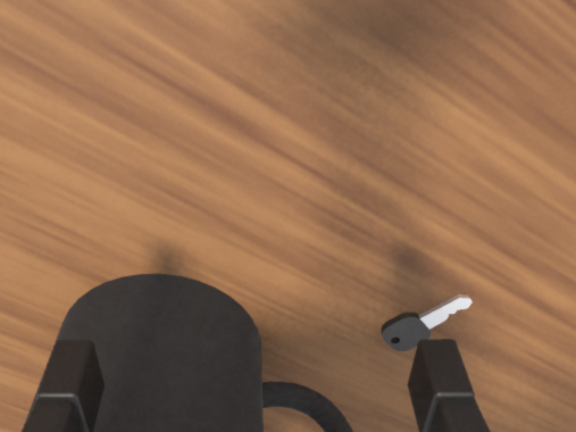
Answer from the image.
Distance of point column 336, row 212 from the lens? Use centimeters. 21.0
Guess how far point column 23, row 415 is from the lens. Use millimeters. 267
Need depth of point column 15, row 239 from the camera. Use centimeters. 20.8
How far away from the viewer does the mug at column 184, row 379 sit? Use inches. 7.3
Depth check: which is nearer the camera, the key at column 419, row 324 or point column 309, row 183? point column 309, row 183
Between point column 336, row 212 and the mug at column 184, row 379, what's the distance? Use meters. 0.079
